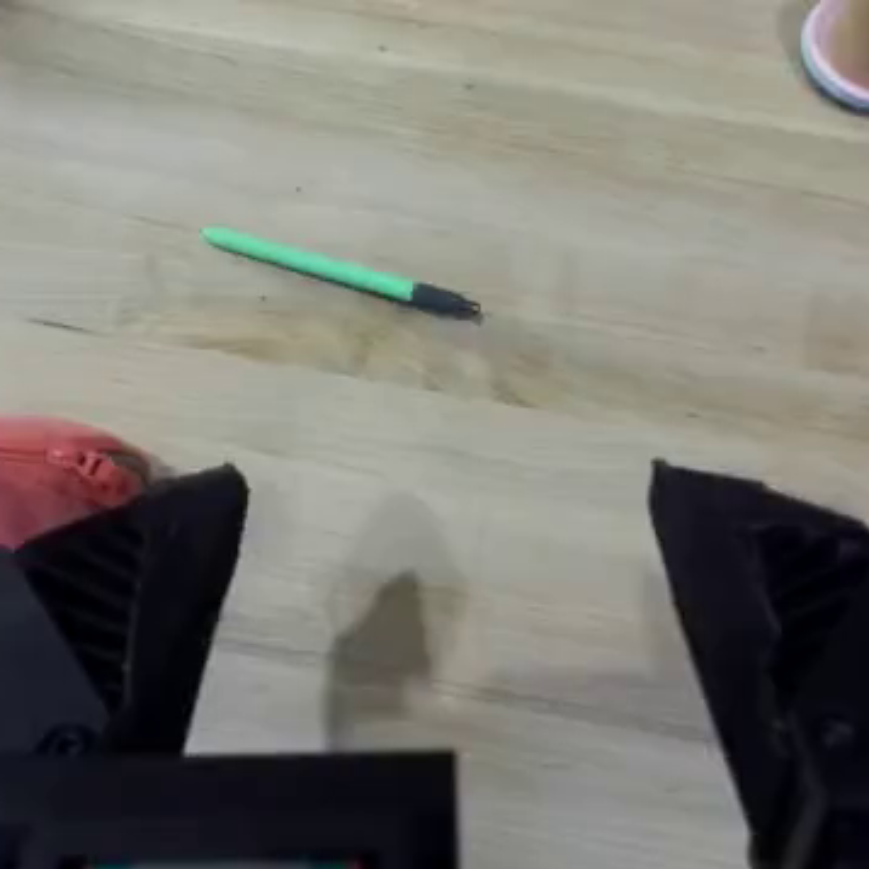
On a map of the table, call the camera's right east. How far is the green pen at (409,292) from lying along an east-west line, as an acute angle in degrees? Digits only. 19
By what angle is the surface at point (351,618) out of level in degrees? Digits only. 0
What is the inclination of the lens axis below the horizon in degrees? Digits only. 73
